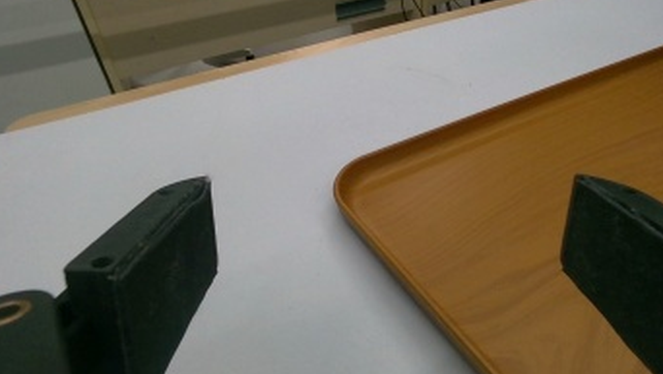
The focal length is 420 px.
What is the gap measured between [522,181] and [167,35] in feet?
4.196

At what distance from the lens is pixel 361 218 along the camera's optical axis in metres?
0.217

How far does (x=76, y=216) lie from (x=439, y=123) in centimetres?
23.7

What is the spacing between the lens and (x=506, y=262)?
0.599 feet

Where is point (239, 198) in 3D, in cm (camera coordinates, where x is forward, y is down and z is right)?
(24.6, 0.6, -5.3)

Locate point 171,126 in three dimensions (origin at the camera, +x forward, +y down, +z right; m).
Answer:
(0.332, -0.048, -0.125)

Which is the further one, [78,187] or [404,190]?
[78,187]

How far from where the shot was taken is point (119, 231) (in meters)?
0.075

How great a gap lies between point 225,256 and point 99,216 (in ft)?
0.302

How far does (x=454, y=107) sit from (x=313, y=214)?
15.2cm

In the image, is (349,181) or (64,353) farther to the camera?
(349,181)

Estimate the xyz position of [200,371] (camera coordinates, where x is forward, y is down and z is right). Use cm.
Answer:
(16.0, 6.9, -4.9)

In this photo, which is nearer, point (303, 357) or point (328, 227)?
point (303, 357)

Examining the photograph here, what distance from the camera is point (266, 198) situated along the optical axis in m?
0.243

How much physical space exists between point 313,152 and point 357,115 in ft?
0.189

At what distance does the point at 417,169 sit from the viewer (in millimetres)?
247

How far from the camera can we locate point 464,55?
1.298 ft

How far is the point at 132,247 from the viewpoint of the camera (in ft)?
0.230

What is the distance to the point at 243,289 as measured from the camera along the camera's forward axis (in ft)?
0.624

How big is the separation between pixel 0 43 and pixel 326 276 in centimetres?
127.5

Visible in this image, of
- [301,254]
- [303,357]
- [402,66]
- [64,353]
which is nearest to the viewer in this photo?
[64,353]

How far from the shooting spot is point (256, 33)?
4.513 ft

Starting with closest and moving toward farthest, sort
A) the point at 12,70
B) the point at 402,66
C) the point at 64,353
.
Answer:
the point at 64,353 → the point at 402,66 → the point at 12,70
